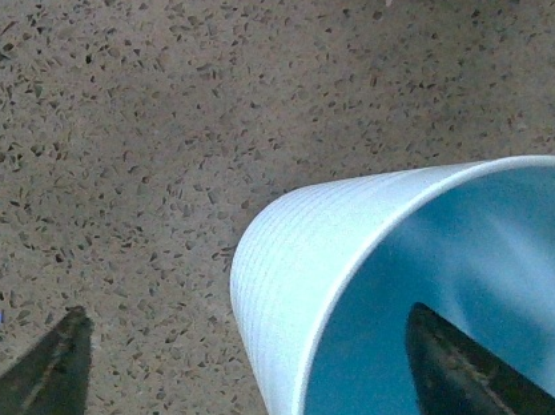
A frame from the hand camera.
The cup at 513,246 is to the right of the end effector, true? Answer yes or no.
Yes
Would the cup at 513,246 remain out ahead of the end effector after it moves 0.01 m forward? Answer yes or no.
Yes
